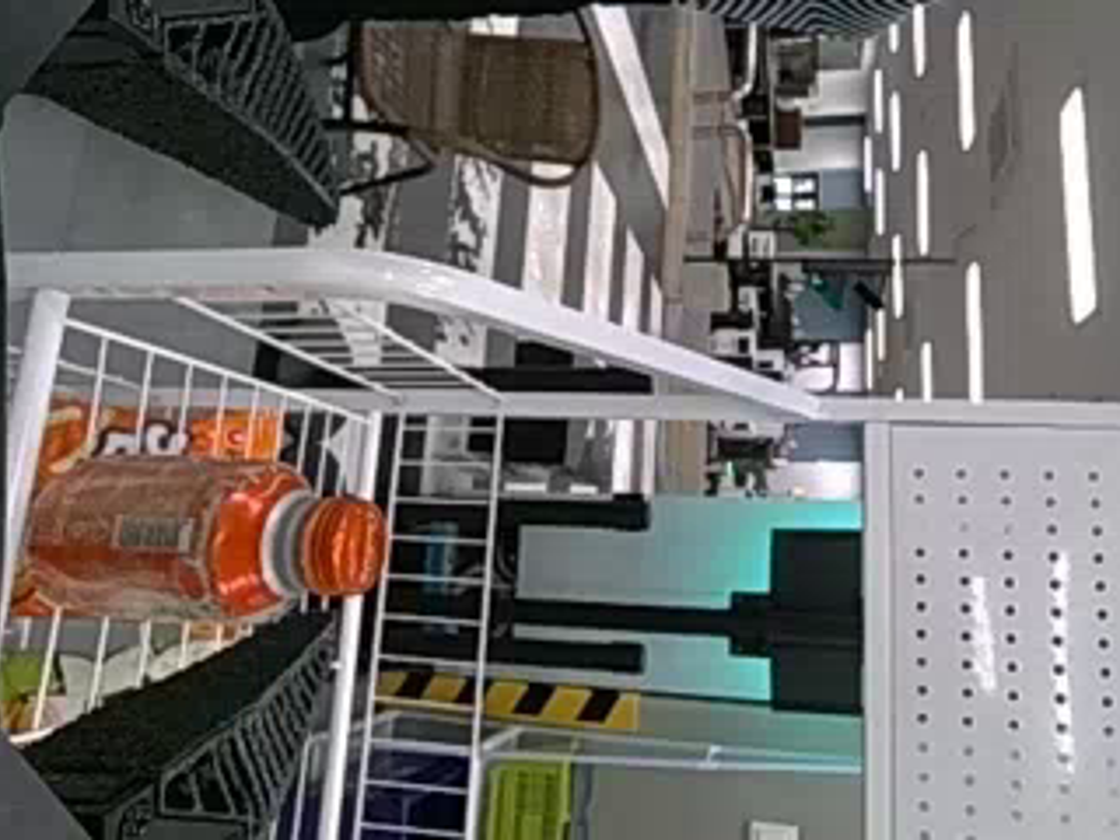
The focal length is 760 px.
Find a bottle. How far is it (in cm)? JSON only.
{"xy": [169, 537], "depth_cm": 27.4}
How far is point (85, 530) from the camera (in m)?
0.28
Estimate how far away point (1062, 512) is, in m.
0.44
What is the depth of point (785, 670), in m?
1.39
